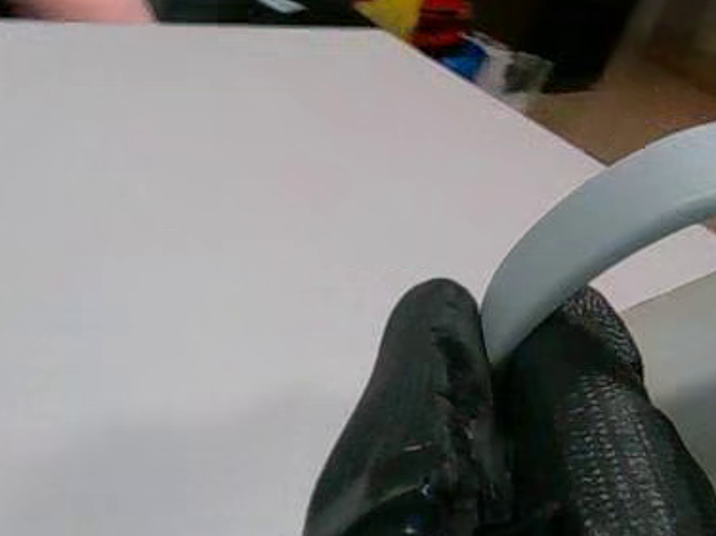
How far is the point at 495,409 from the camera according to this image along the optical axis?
73 millimetres

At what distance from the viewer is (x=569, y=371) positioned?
2.73 inches

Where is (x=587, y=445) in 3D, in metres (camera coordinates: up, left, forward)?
(-0.015, -0.019, 0.063)

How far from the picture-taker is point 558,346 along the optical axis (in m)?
0.073

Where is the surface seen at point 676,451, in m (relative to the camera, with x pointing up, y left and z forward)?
(-0.015, -0.026, 0.062)

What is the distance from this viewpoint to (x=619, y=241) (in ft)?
0.235

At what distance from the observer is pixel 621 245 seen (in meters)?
0.072

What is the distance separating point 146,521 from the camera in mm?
265

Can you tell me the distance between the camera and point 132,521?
0.865 ft

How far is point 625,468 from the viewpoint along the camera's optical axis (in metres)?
0.060

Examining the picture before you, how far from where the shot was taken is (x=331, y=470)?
0.226 ft

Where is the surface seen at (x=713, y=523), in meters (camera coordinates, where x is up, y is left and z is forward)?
(-0.020, -0.027, 0.058)
